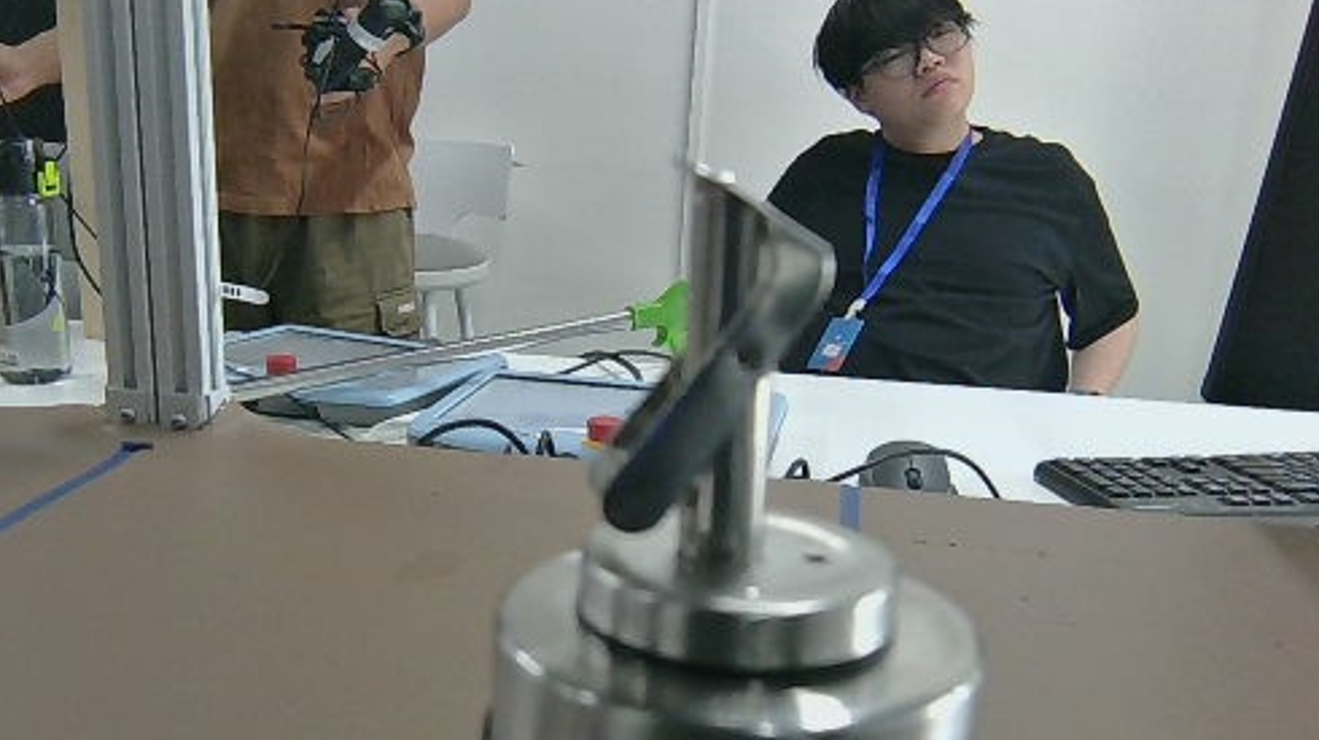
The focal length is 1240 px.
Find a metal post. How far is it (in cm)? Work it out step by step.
Position in the image: (146, 108)
Edges: (89, 123), (210, 117)
Size in pixels = √((210 - 89)² + (123 - 117)²) = 121 px
Physical size ≈ 6.6 cm
Depth = focal length · physical size / size in pixels = 1240 · 6.6 / 121 = 67.6 cm
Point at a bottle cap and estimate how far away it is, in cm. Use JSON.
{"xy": [738, 679], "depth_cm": 11.6}
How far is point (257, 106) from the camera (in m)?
1.707
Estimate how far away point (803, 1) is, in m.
2.391
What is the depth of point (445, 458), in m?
0.720
